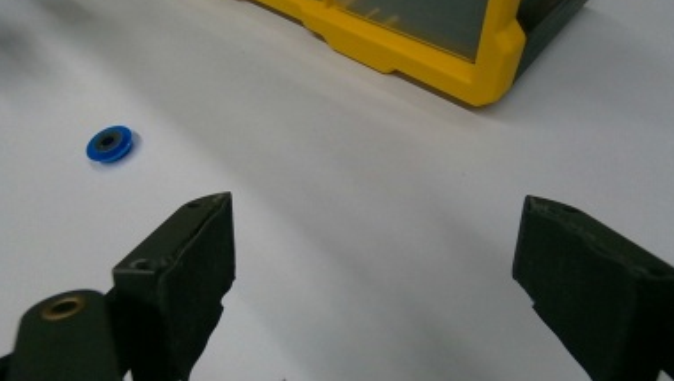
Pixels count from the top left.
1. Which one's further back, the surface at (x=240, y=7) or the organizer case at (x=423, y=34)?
The surface at (x=240, y=7)
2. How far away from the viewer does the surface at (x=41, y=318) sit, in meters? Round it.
About 0.06 m
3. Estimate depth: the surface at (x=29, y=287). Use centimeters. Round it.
About 20 cm
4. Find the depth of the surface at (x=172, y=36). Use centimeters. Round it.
About 31 cm
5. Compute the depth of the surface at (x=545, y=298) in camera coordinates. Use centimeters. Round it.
About 9 cm
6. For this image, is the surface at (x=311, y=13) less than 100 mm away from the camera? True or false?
False
